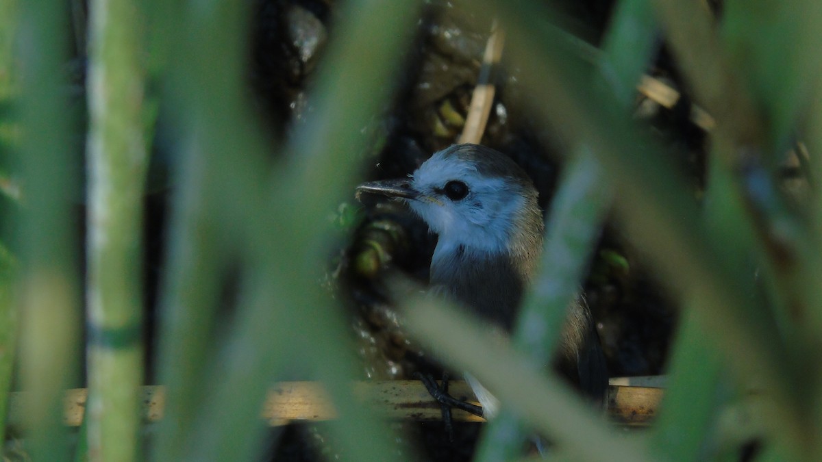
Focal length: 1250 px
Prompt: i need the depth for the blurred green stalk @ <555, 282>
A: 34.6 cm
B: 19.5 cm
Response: B

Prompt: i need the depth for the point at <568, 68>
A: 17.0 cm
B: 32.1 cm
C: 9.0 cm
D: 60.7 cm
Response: A

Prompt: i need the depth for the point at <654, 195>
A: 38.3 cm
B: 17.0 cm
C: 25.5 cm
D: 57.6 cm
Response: B

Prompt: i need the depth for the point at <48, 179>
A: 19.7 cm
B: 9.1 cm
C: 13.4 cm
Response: A

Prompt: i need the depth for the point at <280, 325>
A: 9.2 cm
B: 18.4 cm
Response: B

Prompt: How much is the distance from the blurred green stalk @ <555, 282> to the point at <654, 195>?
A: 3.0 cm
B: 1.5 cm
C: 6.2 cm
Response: A

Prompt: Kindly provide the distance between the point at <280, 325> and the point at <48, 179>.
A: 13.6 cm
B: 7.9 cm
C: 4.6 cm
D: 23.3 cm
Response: C

